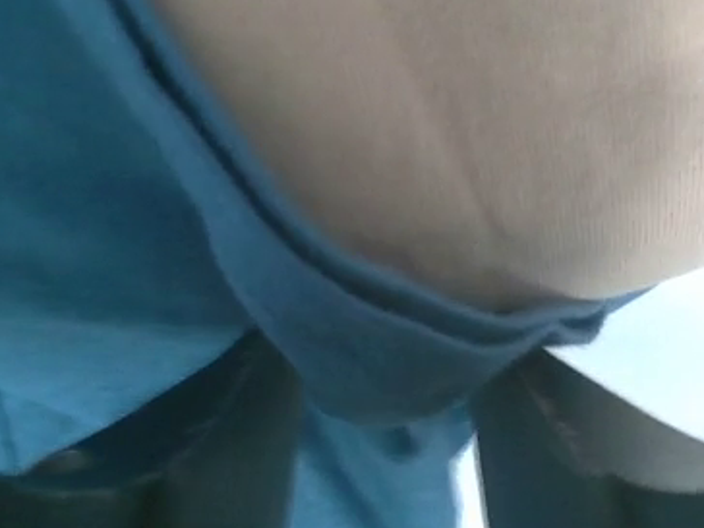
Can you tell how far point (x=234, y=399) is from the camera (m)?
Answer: 0.093
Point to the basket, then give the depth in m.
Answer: basket not visible
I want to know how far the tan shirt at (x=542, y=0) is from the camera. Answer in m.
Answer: 0.094
